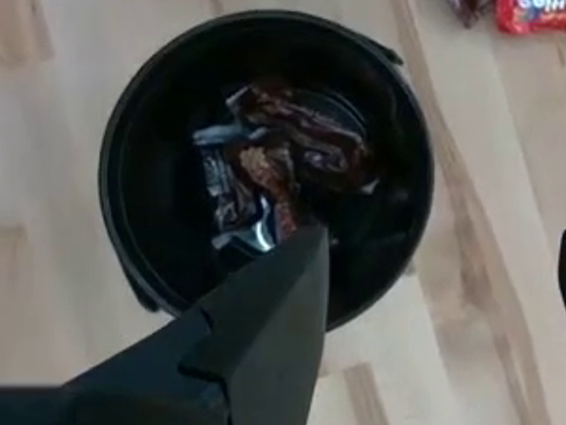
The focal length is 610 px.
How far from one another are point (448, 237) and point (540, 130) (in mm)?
93

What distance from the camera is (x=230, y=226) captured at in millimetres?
377

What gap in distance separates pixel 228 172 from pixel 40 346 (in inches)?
6.12

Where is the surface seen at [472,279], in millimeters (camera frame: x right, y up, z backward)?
(121, -43, -383)

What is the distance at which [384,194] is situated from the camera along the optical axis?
1.149ft

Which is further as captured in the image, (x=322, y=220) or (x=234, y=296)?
(x=322, y=220)

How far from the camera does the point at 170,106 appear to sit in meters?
0.32

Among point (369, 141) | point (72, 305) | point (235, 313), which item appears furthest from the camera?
point (72, 305)

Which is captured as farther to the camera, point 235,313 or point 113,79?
point 113,79

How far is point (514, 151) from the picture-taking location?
0.38m

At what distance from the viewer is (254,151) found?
0.36m

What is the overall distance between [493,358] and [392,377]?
0.217ft

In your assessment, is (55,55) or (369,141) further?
(55,55)

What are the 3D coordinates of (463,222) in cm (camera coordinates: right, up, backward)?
(11.6, -0.7, -38.2)

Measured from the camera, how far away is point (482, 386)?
1.264ft

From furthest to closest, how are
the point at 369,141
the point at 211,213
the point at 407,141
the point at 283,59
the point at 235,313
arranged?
the point at 211,213 → the point at 369,141 → the point at 283,59 → the point at 407,141 → the point at 235,313

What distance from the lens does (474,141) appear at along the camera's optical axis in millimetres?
379

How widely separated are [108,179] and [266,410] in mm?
223

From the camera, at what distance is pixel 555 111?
1.222 feet

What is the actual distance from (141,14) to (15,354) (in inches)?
8.59

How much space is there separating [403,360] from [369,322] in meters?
0.03

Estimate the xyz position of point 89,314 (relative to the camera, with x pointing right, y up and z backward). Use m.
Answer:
(-0.113, -0.060, -0.404)

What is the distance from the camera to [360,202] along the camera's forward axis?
36.0 centimetres
